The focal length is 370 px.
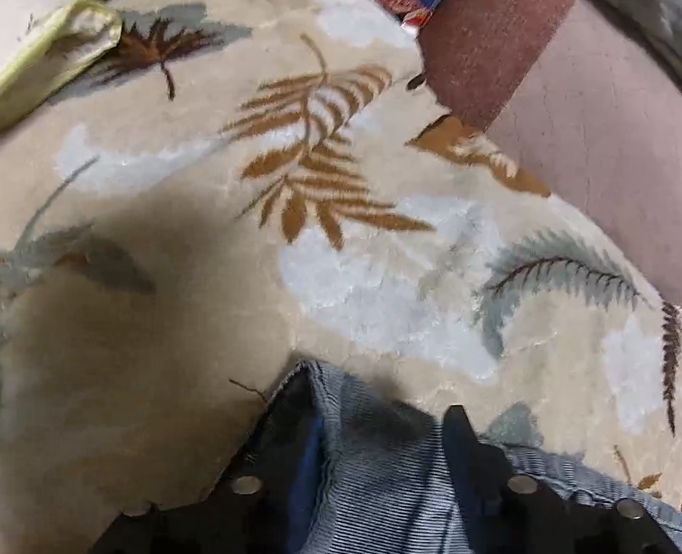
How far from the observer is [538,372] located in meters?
0.172

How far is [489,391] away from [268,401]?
0.102 m

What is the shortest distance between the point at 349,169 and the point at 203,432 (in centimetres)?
15.0

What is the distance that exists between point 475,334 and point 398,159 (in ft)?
0.379

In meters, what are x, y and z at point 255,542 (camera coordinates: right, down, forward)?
(-0.020, 0.054, 0.061)

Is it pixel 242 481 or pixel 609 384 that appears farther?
pixel 609 384

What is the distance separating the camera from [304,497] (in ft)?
0.259

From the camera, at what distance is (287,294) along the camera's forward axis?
0.492 feet

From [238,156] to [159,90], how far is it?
96 millimetres

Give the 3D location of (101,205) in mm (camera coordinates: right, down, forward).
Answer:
(-107, -35, 139)

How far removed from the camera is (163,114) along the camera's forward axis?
170 mm

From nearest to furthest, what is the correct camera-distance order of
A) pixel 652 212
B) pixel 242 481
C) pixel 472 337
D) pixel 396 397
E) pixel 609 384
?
pixel 242 481, pixel 396 397, pixel 472 337, pixel 609 384, pixel 652 212

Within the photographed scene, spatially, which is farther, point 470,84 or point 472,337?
point 470,84

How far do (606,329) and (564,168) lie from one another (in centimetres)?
16.1

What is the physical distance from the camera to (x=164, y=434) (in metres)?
0.100

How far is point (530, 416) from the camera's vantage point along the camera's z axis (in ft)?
0.517

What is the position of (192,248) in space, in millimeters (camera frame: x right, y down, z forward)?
(-54, -11, 128)

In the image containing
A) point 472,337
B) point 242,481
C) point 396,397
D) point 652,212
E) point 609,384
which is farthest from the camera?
point 652,212

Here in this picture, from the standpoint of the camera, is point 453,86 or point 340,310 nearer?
point 340,310

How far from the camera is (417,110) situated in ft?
0.849

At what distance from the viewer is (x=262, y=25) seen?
21.8 centimetres

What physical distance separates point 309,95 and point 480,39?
187mm

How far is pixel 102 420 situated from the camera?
86 millimetres
